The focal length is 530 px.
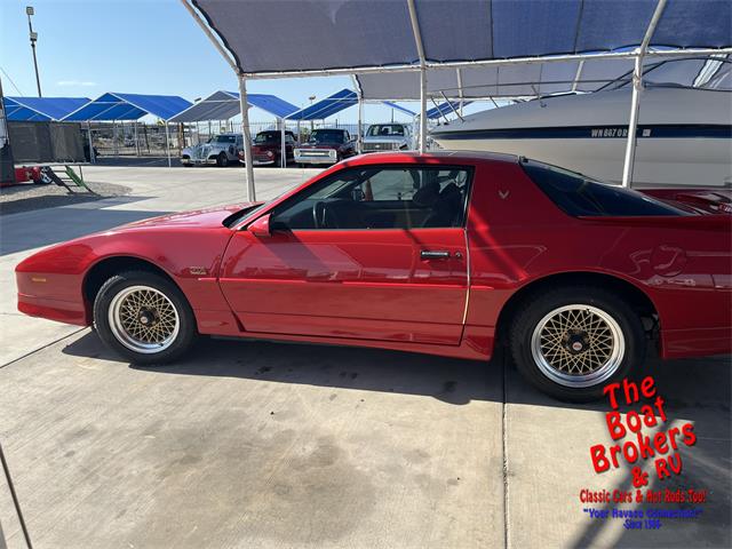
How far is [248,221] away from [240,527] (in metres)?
1.87

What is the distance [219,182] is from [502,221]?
1505 cm

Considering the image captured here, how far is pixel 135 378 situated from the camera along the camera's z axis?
11.6 ft

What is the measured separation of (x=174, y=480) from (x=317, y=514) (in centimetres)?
73

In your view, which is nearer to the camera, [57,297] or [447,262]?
[447,262]

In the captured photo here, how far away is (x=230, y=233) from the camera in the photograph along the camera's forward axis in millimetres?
3453

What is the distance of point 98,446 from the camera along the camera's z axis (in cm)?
276

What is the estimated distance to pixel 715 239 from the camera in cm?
287

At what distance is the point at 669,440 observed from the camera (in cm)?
277

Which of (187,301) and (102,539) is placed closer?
(102,539)

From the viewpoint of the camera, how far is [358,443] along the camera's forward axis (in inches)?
109

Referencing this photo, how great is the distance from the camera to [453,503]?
2.32 m

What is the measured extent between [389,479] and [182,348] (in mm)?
1857

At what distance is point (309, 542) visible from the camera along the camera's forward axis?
2.11 m

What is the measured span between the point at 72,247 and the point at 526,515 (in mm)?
3320

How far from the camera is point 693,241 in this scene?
2.88 meters

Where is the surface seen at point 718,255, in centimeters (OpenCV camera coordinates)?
(190, -10, 285)

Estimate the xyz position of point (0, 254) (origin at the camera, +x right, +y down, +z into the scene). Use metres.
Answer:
(-4.76, -0.26, 6.90)

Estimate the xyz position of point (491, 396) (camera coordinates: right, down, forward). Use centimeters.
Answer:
(77, 74, 324)

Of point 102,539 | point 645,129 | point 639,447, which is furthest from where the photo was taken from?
point 645,129

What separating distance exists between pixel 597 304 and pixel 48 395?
3343mm

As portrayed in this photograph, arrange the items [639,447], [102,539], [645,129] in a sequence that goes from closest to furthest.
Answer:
[102,539] < [639,447] < [645,129]

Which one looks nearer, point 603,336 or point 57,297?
point 603,336
